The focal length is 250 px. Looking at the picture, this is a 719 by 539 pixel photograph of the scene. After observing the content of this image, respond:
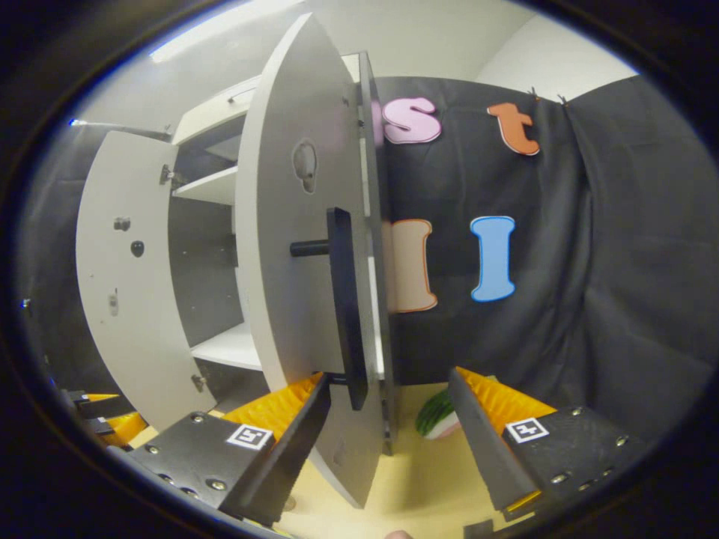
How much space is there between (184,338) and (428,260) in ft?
2.368

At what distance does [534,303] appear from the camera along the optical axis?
0.625m

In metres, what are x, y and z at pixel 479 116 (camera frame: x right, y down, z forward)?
(0.385, -0.596, 0.573)

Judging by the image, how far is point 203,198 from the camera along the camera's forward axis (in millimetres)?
540

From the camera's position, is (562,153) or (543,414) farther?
(562,153)

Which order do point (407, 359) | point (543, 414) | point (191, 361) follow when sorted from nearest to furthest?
1. point (543, 414)
2. point (191, 361)
3. point (407, 359)

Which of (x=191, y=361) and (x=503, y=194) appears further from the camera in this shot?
(x=503, y=194)

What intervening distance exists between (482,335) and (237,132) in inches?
39.54

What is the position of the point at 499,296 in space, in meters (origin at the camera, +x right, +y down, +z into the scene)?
(0.437, 0.094, 0.657)

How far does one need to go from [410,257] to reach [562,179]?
0.638 meters

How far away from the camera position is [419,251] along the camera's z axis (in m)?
0.692

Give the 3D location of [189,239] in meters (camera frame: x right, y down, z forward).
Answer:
(-0.461, -0.092, 0.523)

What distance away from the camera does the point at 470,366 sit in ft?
2.330

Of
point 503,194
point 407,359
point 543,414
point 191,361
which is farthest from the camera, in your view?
point 407,359

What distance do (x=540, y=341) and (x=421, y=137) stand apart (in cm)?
89.1

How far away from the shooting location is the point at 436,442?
18.51 inches

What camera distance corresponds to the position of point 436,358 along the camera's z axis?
0.735 metres

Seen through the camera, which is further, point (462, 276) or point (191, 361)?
point (462, 276)

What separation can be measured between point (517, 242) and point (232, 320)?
0.941 metres

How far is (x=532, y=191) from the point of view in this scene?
584 millimetres

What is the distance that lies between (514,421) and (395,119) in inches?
33.41

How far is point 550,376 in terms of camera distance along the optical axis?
0.640 meters

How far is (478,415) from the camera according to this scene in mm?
80
